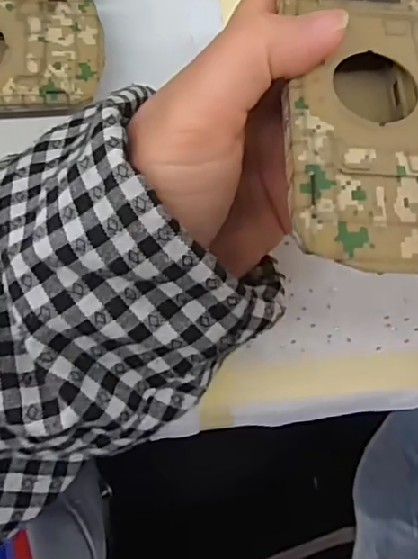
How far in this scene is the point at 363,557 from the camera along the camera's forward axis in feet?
0.92

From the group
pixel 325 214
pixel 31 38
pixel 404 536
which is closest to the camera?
pixel 325 214

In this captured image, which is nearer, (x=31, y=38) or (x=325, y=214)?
(x=325, y=214)

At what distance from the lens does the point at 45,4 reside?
22.4 centimetres

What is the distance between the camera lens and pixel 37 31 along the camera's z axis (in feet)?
0.73

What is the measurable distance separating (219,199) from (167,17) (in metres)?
0.13

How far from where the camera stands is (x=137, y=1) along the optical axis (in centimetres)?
23.9

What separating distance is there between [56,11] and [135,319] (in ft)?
0.49

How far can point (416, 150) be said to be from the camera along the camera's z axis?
14.4cm

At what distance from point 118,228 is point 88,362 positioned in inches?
1.67

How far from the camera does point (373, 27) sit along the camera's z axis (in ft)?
0.51

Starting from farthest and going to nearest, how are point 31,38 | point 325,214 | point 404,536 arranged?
point 404,536
point 31,38
point 325,214

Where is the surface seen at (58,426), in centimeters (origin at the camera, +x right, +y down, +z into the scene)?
(-4.0, 3.7, 16.2)

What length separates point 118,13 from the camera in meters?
0.24

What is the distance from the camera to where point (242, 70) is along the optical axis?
5.40 inches

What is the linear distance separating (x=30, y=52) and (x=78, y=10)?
2.8 centimetres

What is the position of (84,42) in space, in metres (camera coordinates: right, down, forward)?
(-0.054, -0.102, 0.227)

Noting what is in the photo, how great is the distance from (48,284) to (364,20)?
119 mm

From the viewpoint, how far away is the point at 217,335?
16.3cm

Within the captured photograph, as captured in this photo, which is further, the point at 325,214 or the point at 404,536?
the point at 404,536

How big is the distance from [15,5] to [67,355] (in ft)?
0.52

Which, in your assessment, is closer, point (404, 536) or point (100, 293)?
point (100, 293)

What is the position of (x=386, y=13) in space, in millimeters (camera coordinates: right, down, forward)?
(54, -81, 158)
